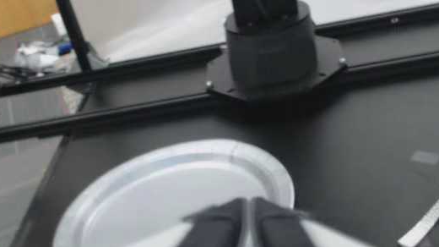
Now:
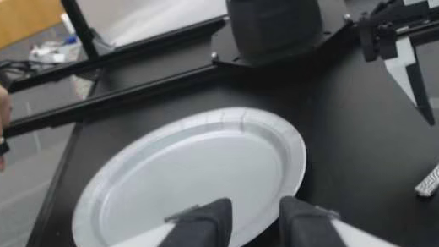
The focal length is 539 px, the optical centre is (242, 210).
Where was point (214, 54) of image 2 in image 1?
[208, 83]
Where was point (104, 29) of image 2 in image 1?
[100, 43]
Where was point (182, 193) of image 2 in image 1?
[168, 222]
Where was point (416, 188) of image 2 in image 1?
[399, 241]
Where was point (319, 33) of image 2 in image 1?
[314, 74]
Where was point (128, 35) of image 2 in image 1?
[124, 51]
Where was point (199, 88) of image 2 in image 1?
[191, 115]
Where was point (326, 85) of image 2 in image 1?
[317, 126]
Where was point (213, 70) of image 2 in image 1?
[206, 99]
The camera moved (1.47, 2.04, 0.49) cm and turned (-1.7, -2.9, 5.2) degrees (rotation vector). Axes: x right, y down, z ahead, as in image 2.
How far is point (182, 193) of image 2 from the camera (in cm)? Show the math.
In image 1: (168, 222)
Lens distortion: small
With the camera's turn undone = (168, 222) rotated by (1.7, 2.9, -5.2) degrees = (196, 211)
Disparity in y = 211 - 193 = 18 px
Pixels from centre = 211 - 210 = 1 px
Depth = (focal length * move down - pixels from centre * move ahead) / disparity = (539 * 2.04 - 1 * 0.49) / 18 = (1099.56 - 0.49) / 18 = 1099.07 / 18 = 61.1 cm
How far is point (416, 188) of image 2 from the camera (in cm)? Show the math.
In image 1: (399, 241)
Lens distortion: small
With the camera's turn undone = (399, 241) rotated by (1.7, 2.9, -5.2) degrees = (430, 210)
Disparity in y = 210 - 188 = 22 px
Pixels from centre = 210 - 210 = 0 px
Depth = (focal length * move down - pixels from centre * move ahead) / disparity = (539 * 2.04 - 0 * 0.49) / 22 = (1099.56 - 0) / 22 = 1099.56 / 22 = 50.0 cm
